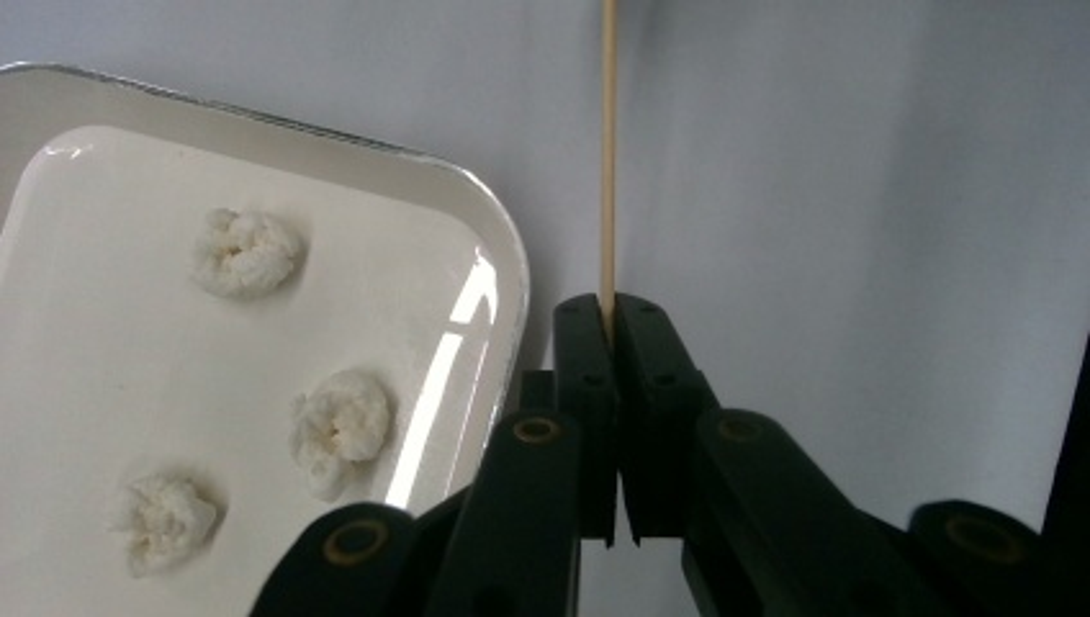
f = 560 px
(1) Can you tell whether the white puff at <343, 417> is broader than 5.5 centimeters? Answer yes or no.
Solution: no
